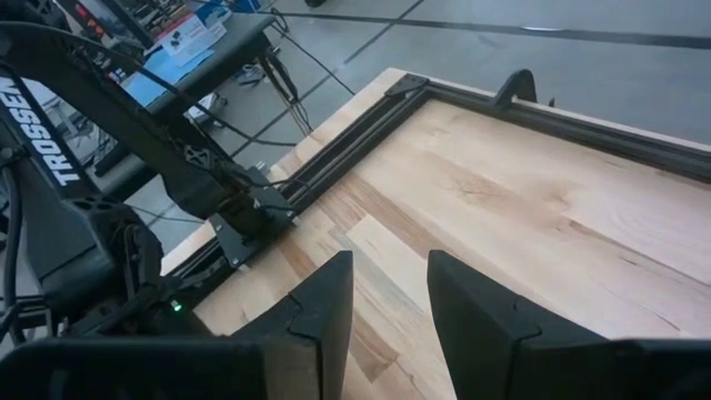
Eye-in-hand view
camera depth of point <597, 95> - 163 centimetres
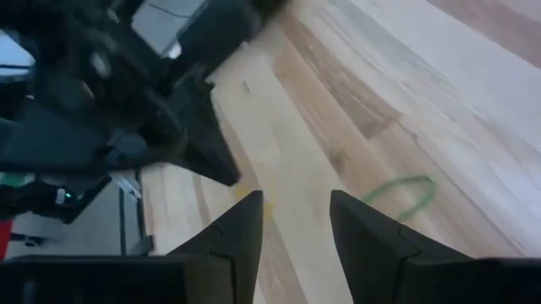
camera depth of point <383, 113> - 27 centimetres
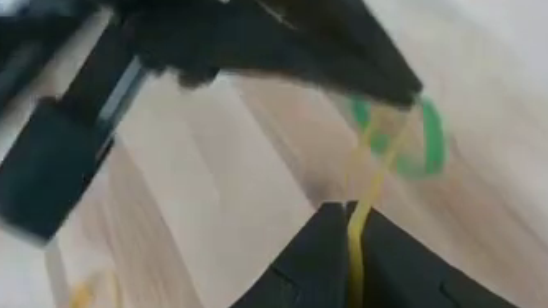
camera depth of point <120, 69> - 16 centimetres
